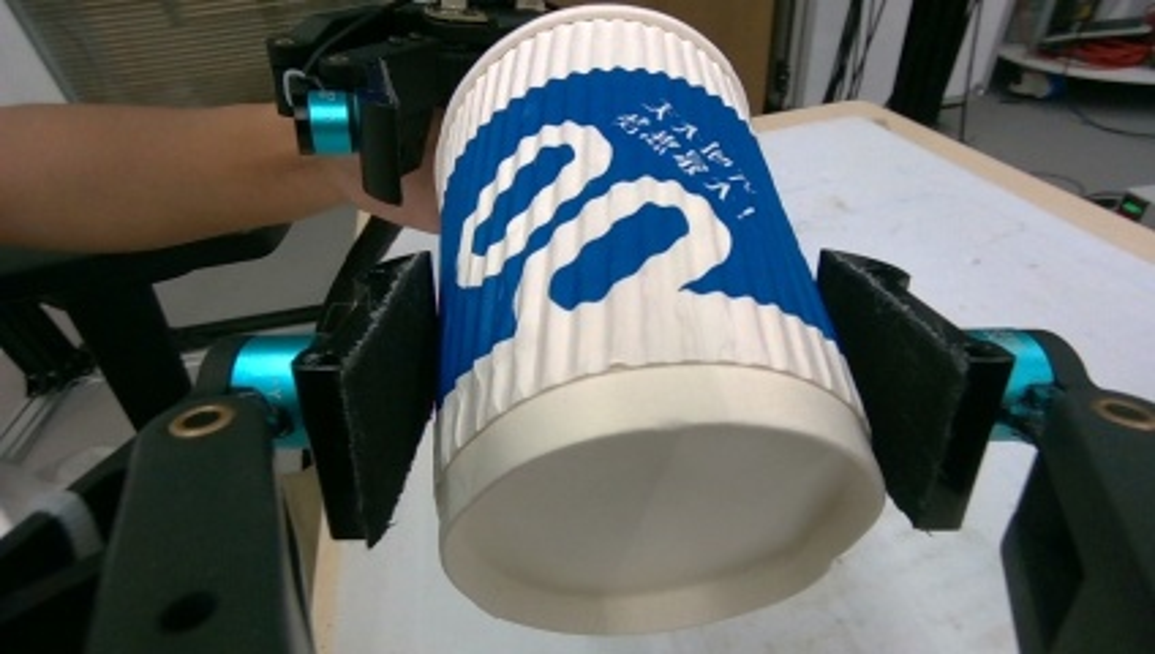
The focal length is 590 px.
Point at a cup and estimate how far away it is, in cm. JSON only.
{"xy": [660, 483], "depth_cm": 7.4}
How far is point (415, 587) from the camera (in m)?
0.249
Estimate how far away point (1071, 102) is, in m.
2.256
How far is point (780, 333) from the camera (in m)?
0.076
